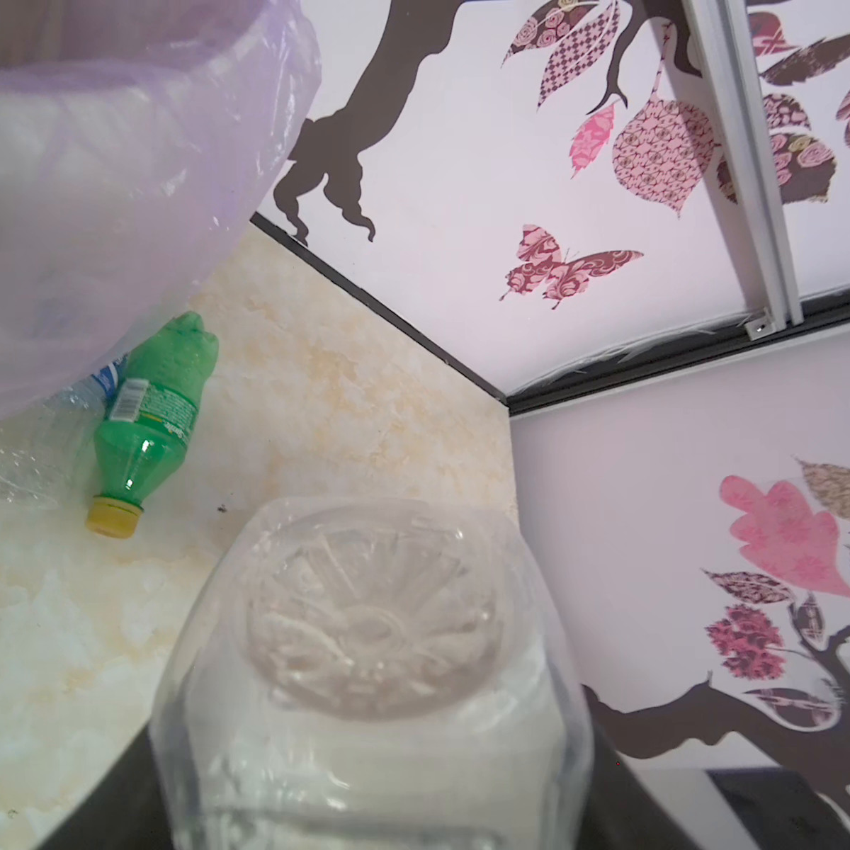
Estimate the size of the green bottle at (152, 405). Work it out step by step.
True size ≈ 15.8 cm
Opposite edges: (109, 536), (183, 315)
Size in the image = √((183 − 109)² + (536 − 315)²) = 233 px
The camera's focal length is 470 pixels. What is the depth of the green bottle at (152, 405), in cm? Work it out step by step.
Depth = focal length × true size / size in the image = 470 × 15.8 / 233 = 31.9 cm
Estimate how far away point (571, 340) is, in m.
0.815
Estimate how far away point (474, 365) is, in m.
0.884
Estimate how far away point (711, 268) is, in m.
0.648
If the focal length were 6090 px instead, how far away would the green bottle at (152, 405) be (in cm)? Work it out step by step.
Depth = focal length × true size / size in the image = 6090 × 15.8 / 233 = 413.0 cm
